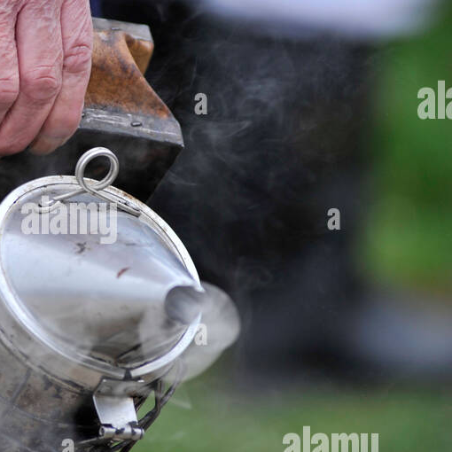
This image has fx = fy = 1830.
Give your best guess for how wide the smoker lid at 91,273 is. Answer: 101 mm
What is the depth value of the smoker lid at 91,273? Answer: 791 mm
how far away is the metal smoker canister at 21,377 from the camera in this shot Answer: 803 mm
